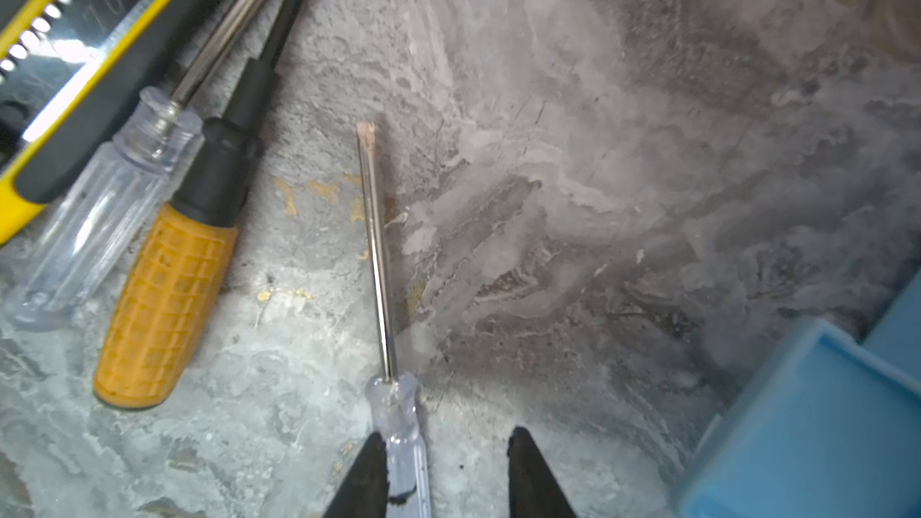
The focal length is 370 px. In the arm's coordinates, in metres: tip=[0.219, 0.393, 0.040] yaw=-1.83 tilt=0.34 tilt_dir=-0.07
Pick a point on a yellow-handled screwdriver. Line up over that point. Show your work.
Yellow-handled screwdriver: at (167, 302)
Going straight down, the gripper lands at: (442, 394)
Gap right in the picture ≈ -0.071 m
Gap up in the picture ≈ 0.034 m
Picture right, in the arm's axes = (cos(yaw), sin(yaw)) = (cos(-1.83), sin(-1.83)) = (-0.256, -0.967)
Picture up, in the arm's axes = (-sin(yaw), cos(yaw)) = (0.967, -0.256)
Move = gap right · picture right + gap up · picture up = -0.071 · (-0.256, -0.967) + 0.034 · (0.967, -0.256) = (0.051, 0.060) m
Target = tip + move = (0.219, 0.393) + (0.051, 0.060) = (0.270, 0.453) m
Length of the move = √(0.051² + 0.060²) = 0.079 m
Lined up before moving (within 0.02 m)? 0.079 ≥ 0.02, so no
